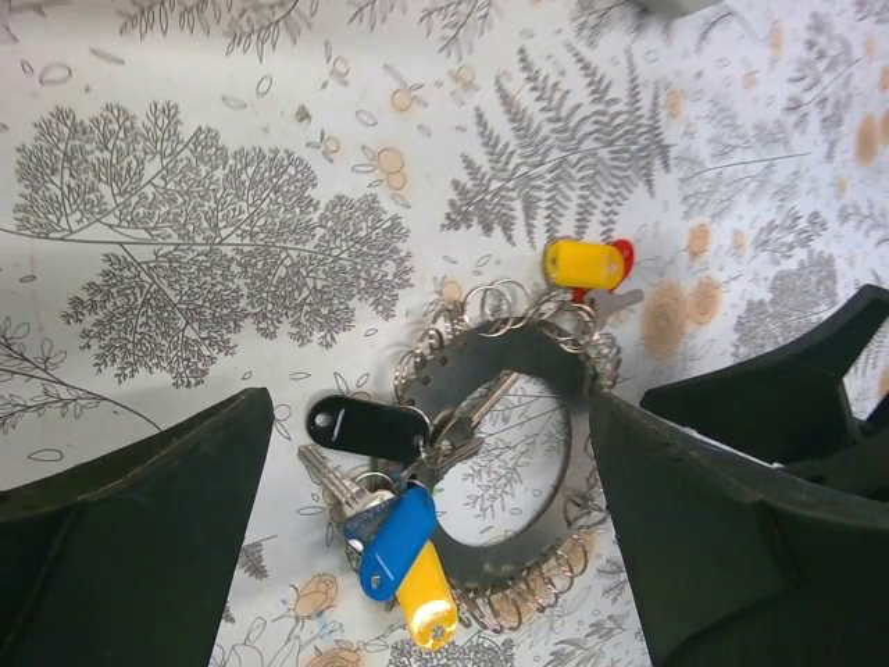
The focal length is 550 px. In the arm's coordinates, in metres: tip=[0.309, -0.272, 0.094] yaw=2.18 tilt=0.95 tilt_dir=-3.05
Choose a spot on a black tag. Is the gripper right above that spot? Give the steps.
Black tag: at (341, 423)
Spot straight below the gripper: (322, 370)
Gap right in the image ≈ 0.004 m
Gap up in the image ≈ -0.020 m
Image right, in the arm's axes = (cos(yaw), sin(yaw)) = (cos(2.18), sin(2.18)) = (-0.572, 0.820)
Image up, in the arm's axes = (-sin(yaw), cos(yaw)) = (-0.820, -0.572)
Move = gap right × image right + gap up × image up = 0.004 × (-0.572, 0.820) + (-0.020) × (-0.820, -0.572) = (0.014, 0.015) m
Goal = tip + move = (0.309, -0.272) + (0.014, 0.015) = (0.323, -0.257) m
Distance to move = √(0.014² + 0.015²) = 0.021 m
Lined up (within 0.02 m)? 0.021 ≥ 0.02, so no
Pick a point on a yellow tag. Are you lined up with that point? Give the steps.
Yellow tag: at (427, 603)
Spot straight below the gripper: (322, 370)
Gap right in the image ≈ 0.034 m
Gap up in the image ≈ -0.096 m
Image right, in the arm's axes = (cos(yaw), sin(yaw)) = (cos(2.18), sin(2.18)) = (-0.572, 0.820)
Image up, in the arm's axes = (-sin(yaw), cos(yaw)) = (-0.820, -0.572)
Move = gap right × image right + gap up × image up = 0.034 × (-0.572, 0.820) + (-0.096) × (-0.820, -0.572) = (0.059, 0.083) m
Goal = tip + move = (0.309, -0.272) + (0.059, 0.083) = (0.368, -0.189) m
Distance to move = √(0.059² + 0.083²) = 0.102 m
Lined up (within 0.02 m)? 0.102 ≥ 0.02, so no
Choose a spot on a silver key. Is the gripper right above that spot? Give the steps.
Silver key: at (356, 499)
Spot straight below the gripper: (322, 370)
Gap right in the image ≈ 0.012 m
Gap up in the image ≈ -0.054 m
Image right, in the arm's axes = (cos(yaw), sin(yaw)) = (cos(2.18), sin(2.18)) = (-0.572, 0.820)
Image up, in the arm's axes = (-sin(yaw), cos(yaw)) = (-0.820, -0.572)
Move = gap right × image right + gap up × image up = 0.012 × (-0.572, 0.820) + (-0.054) × (-0.820, -0.572) = (0.037, 0.041) m
Goal = tip + move = (0.309, -0.272) + (0.037, 0.041) = (0.346, -0.231) m
Distance to move = √(0.037² + 0.041²) = 0.055 m
Lined up (within 0.02 m)? 0.055 ≥ 0.02, so no
